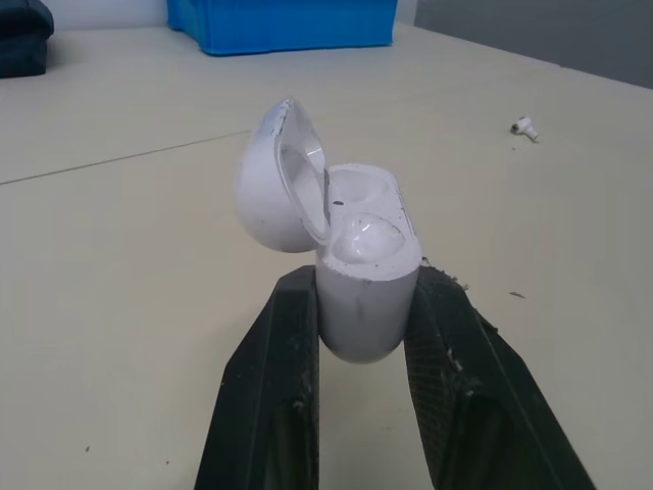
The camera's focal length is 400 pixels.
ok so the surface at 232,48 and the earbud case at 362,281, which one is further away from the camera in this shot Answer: the surface at 232,48
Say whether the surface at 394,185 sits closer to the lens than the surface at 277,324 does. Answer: no
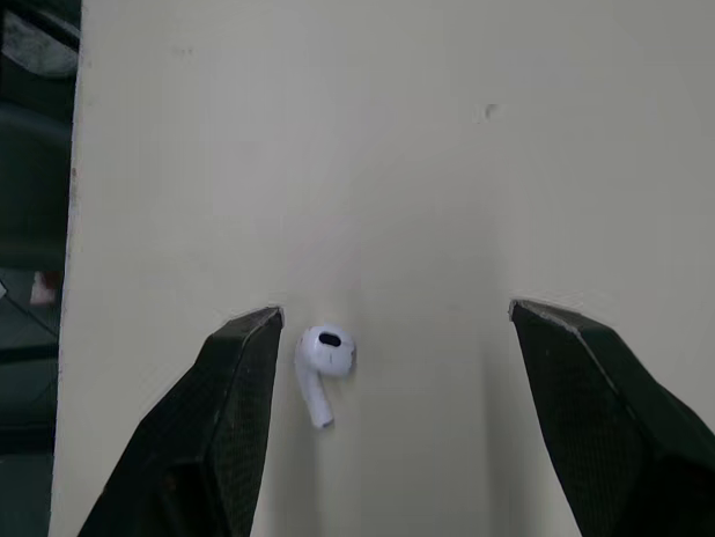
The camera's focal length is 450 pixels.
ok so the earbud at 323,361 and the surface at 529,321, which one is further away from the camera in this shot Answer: the earbud at 323,361
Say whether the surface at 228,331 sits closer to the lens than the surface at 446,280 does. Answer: yes
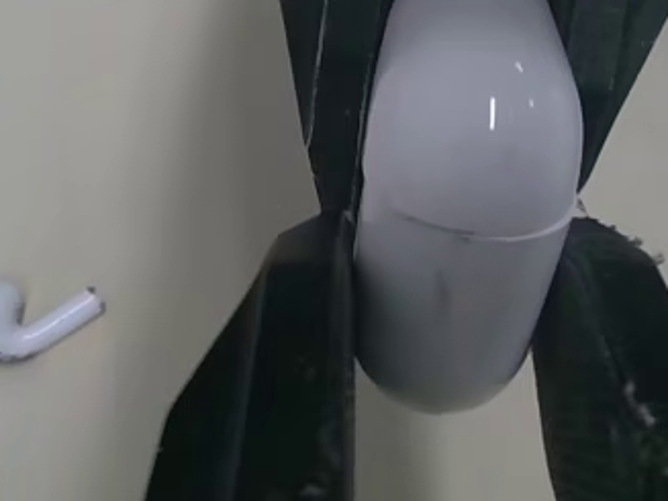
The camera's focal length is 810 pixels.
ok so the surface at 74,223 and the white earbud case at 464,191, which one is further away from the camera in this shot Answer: the surface at 74,223
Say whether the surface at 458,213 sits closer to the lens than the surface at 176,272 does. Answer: yes
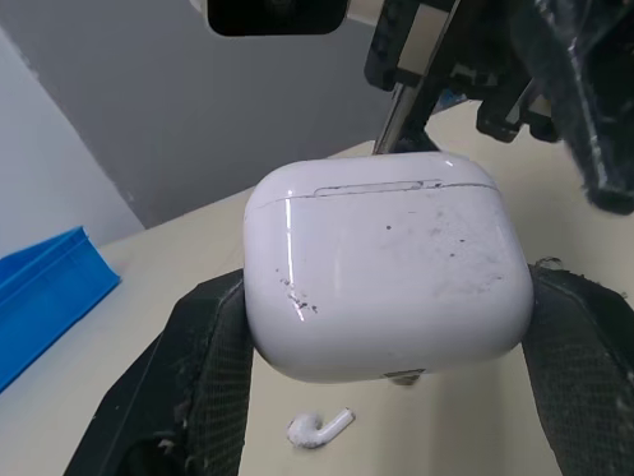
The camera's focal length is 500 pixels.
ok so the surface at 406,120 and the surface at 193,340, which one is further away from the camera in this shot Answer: the surface at 406,120
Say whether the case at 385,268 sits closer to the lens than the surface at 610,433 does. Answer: no
